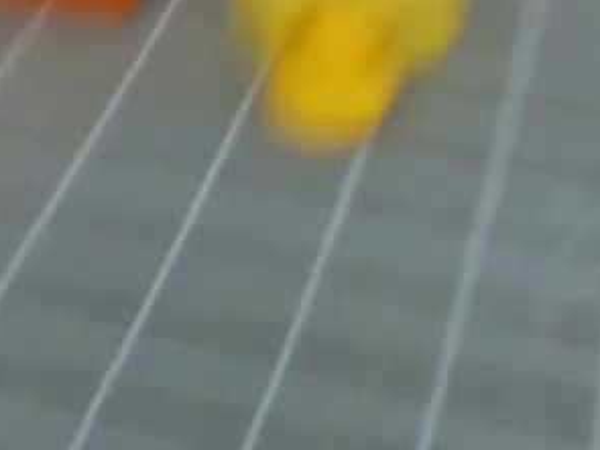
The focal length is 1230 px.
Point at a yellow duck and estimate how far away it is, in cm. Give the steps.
Position in the image: (344, 23)
Edge pixels: (243, 39), (456, 39)
Span in the image = 456 - 243 = 213 px
Real span: about 8.7 cm
Distance = focal length * real span / span in the image = 1230 * 8.7 / 213 = 50.2 cm
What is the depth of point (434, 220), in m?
0.45
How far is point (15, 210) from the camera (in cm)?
44.4
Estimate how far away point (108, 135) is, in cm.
47.5
